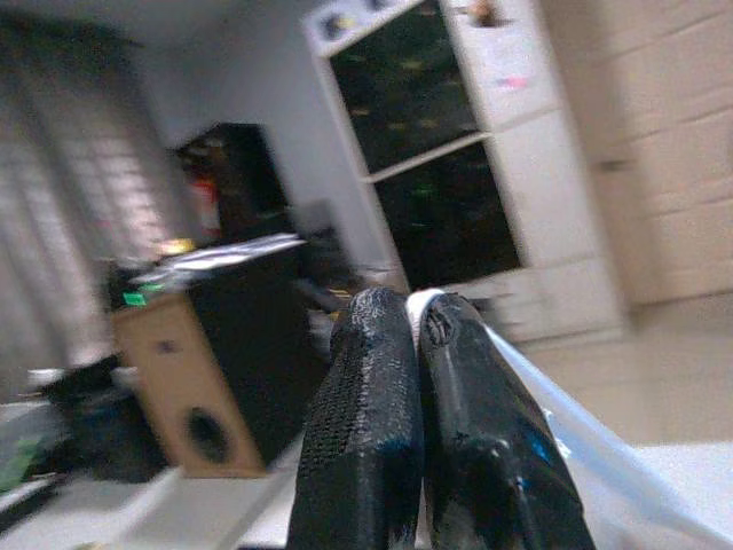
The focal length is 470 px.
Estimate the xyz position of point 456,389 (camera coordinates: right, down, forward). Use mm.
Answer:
(12, 15, 64)

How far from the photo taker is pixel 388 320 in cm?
7.7

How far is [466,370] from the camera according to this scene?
0.066 meters

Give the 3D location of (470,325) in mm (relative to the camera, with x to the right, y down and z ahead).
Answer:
(17, 7, 77)

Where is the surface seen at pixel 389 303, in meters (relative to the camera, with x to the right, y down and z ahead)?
(0.004, 0.004, 0.084)

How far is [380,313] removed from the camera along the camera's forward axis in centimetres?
7.9

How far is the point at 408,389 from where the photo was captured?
0.064 metres

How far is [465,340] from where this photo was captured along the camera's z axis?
0.237 feet

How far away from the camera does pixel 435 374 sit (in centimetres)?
6.9

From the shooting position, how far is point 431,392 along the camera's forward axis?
2.67 inches

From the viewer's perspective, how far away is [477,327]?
0.077 meters

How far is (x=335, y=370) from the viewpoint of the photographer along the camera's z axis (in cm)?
7.0
